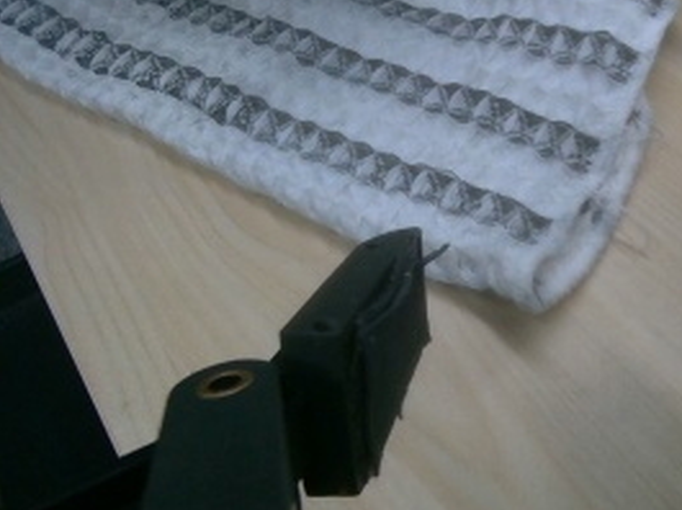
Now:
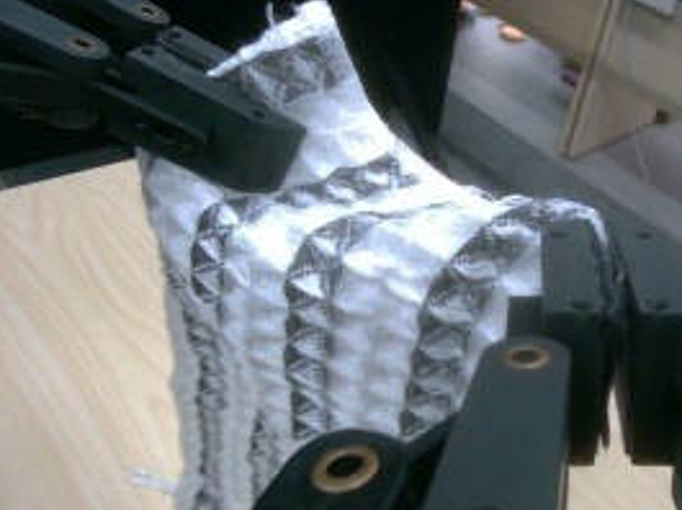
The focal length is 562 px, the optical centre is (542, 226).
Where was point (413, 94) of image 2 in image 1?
out of view
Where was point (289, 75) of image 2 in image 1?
moved
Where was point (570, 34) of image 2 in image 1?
out of view
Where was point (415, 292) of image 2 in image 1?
moved
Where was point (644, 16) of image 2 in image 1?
out of view
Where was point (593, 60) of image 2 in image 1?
out of view
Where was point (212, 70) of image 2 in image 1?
moved
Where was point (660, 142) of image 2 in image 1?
out of view
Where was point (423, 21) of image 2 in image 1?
out of view
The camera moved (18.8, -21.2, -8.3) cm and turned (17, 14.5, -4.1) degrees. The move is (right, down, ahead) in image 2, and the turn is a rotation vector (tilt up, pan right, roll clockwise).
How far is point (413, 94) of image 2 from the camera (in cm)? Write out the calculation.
In image 1: out of view, so can't triangulate
Depth by eye ≈ 161.7 cm
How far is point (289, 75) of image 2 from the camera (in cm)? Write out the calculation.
In image 1: it moved, so can't triangulate
Depth by eye ≈ 14.7 cm
